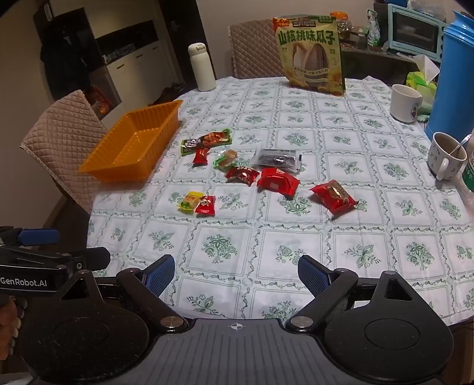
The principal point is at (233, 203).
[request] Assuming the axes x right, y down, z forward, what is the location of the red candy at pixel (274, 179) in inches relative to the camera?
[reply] (2.3, -1.6, 13.8)
